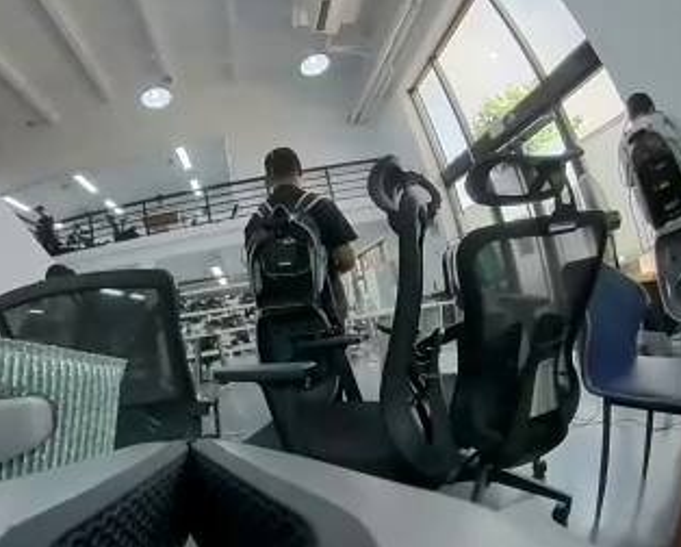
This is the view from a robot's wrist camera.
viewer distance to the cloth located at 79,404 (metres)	0.12
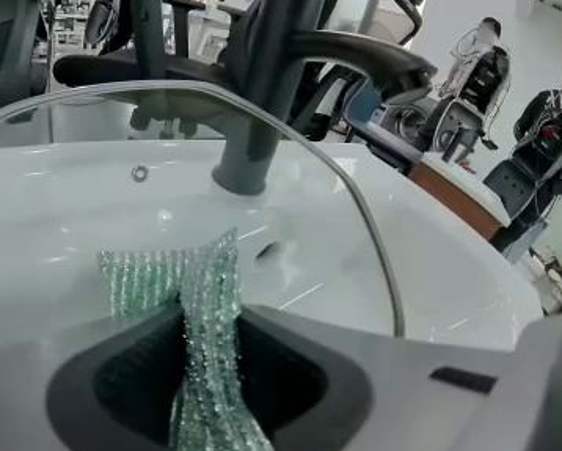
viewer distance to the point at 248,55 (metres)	0.14
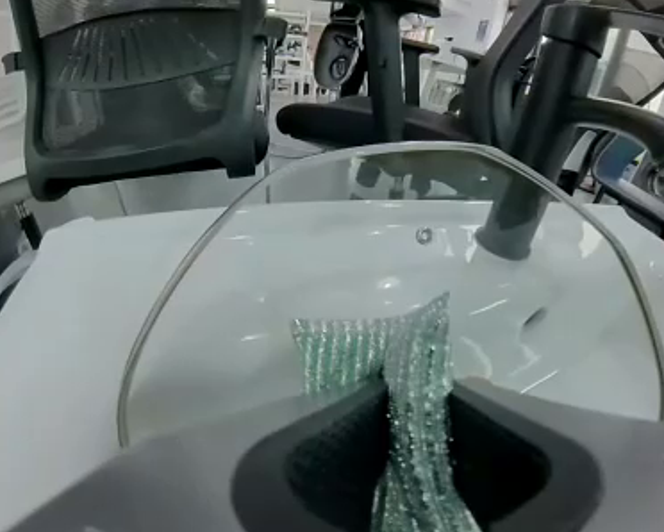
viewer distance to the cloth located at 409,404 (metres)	0.09
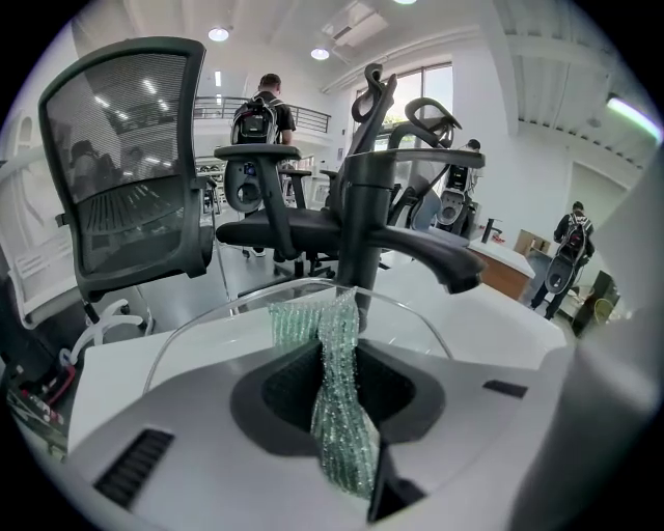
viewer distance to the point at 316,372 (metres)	0.09
